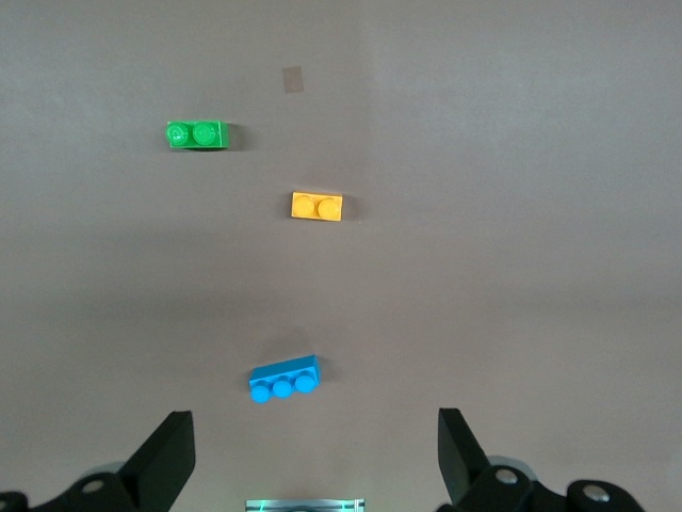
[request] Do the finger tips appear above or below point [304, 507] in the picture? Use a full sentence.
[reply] In the picture, the finger tips are above point [304, 507].
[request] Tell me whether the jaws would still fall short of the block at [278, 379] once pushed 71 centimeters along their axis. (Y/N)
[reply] N
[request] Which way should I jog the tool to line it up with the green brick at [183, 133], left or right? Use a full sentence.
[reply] For alignment with the green brick at [183, 133], the direction of travel is left.
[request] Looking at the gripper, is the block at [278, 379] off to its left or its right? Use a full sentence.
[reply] In this image, the block at [278, 379] sits on the gripper's left.
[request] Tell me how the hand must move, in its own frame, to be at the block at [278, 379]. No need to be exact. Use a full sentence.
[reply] Move 3 inches to the left, 5 inches down and 16 inches forward.
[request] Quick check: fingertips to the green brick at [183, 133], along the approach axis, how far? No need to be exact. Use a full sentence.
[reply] The forward offset of the green brick at [183, 133] from the gripper's fingertips along the gripper's axis is 13 inches.
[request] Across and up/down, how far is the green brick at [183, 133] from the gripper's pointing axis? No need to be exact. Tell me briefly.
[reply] Go 7 inches to the left and 7 inches up.
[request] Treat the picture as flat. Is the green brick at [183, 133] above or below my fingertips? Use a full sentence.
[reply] In the picture, the green brick at [183, 133] is above the fingertips.
